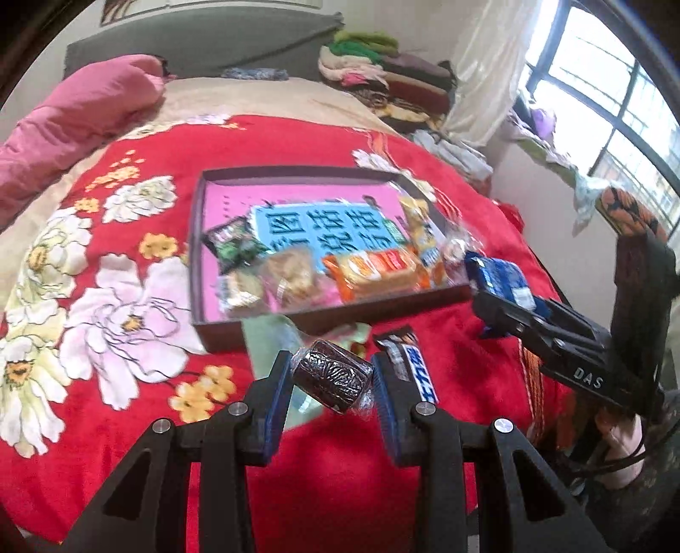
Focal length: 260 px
Q1. Tell me if the round dark chocolate pastry would slide into a 1.8 cm opening without touching the sides. Write 1 for yes and 0 for no.
A1. 0

Q2. Would you say the round dark chocolate pastry or the red flowered blanket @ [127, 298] is farther from the camera?
A2. red flowered blanket

Q3. Range to the shallow dark box? I need it in centimeters. No need to be exact. Digits only.
A3. 21

Q4. Distance of the pale green bag from the lens? I need it in centimeters. No need to be exact. Digits only.
A4. 17

